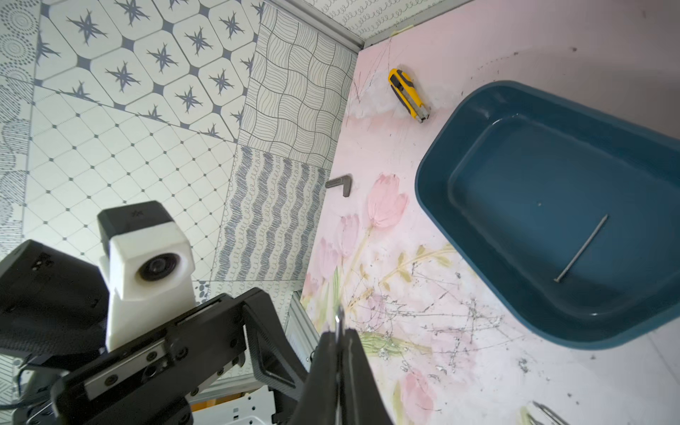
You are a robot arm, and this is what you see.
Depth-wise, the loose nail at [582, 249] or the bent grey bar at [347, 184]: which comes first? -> For the loose nail at [582, 249] versus the bent grey bar at [347, 184], closer to the camera is the loose nail.
